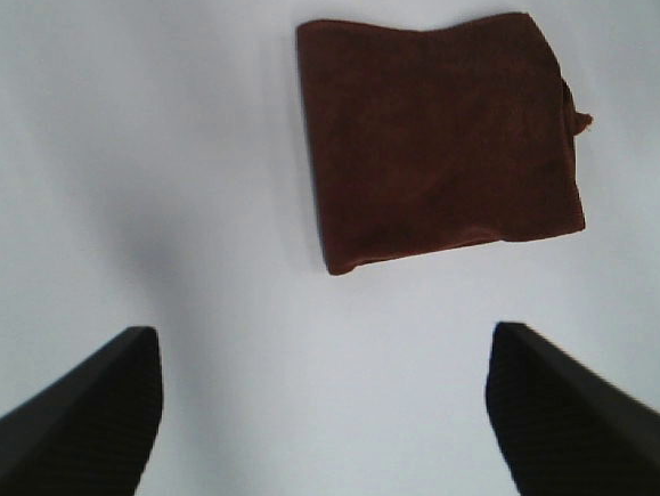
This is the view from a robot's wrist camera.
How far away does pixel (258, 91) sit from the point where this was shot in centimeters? The range from the camera to pixel (258, 91) is 33.2 cm.
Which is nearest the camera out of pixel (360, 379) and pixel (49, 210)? Of pixel (360, 379) and pixel (49, 210), the lower depth value goes to pixel (49, 210).
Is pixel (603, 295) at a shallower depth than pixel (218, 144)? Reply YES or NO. NO
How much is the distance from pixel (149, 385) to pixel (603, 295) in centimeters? The straight-line distance between pixel (149, 385) and pixel (603, 295) is 37.2 cm.
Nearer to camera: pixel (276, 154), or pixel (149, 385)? In the comparison between pixel (276, 154) and pixel (149, 385), the closer to the camera is pixel (149, 385).
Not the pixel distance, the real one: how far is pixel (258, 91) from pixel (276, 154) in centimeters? The actual distance between pixel (258, 91) and pixel (276, 154) is close to 3.9 cm.
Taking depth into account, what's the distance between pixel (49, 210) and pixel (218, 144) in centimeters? Pixel (49, 210) and pixel (218, 144) sit about 9.9 cm from each other.
